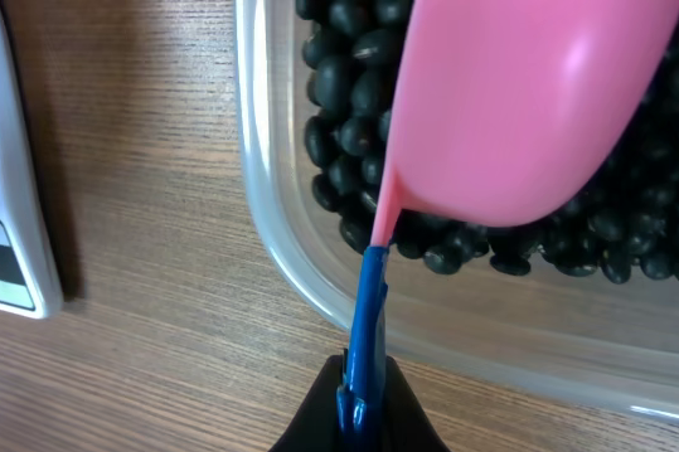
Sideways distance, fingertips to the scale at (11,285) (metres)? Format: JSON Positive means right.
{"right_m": -0.192}
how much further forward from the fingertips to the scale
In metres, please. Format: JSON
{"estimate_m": 0.114}
